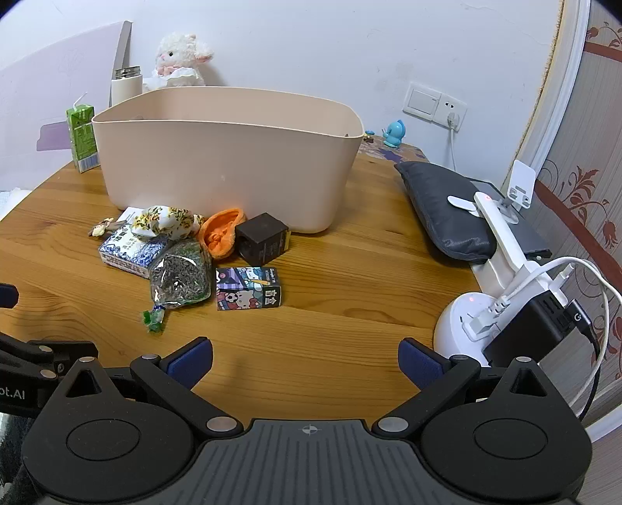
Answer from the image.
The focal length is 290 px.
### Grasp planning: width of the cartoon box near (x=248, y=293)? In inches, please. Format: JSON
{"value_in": 1.3}

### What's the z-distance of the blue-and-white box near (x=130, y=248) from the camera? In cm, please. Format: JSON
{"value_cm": 22.5}

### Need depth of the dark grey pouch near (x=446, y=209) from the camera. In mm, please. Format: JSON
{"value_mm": 332}

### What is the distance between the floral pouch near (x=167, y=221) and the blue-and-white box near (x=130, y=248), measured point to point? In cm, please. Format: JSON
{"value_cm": 5.6}

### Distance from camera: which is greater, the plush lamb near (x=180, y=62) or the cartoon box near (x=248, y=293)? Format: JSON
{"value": "plush lamb"}

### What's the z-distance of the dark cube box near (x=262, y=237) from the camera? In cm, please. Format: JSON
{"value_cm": 25.2}

